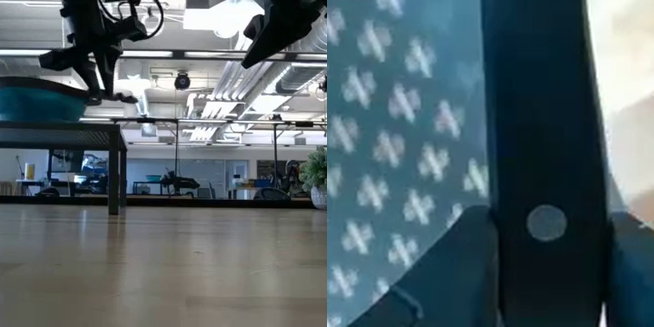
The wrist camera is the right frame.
What is the depth value of point (419, 312)? Answer in mm. Digits only. 71
Tell me the distance between the camera and the black knife seen at (543, 12). Answer in mm. Digits only. 87
Report the point-to-point distance between the black knife seen at (543, 12) and point (483, 279). Answer in mm. Digits only. 36
Could you check if point (549, 230) is closer to the camera than 58 mm? Answer yes or no. No
Point (483, 279) further away than point (467, 50)? Answer yes or no. No
Check whether the distance from the camera to point (351, 190) is below 300 mm. Answer yes or no. Yes
What's the distance from my viewpoint to point (589, 248)? Answer in mm. Digits only. 96
